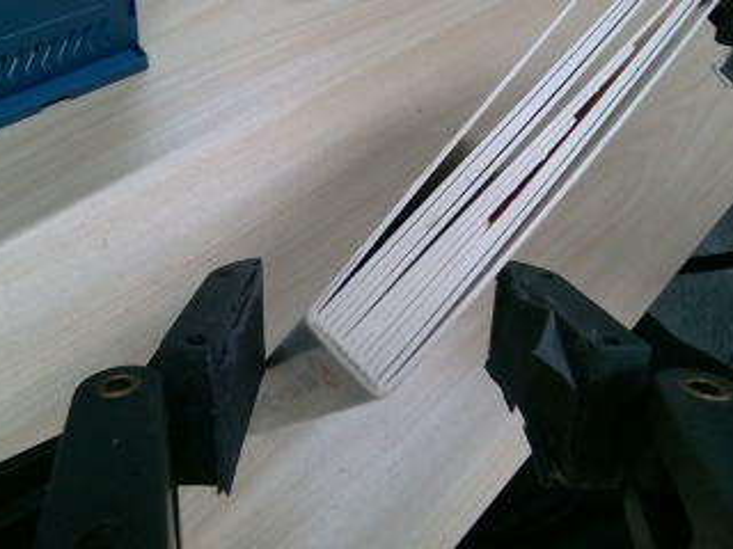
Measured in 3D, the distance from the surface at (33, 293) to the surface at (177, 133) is 86 mm.
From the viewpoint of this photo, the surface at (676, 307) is 1093 mm away.
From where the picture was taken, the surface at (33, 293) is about 168 mm away.
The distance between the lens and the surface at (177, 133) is 207 mm.
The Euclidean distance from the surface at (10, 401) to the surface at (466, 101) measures 248 mm.
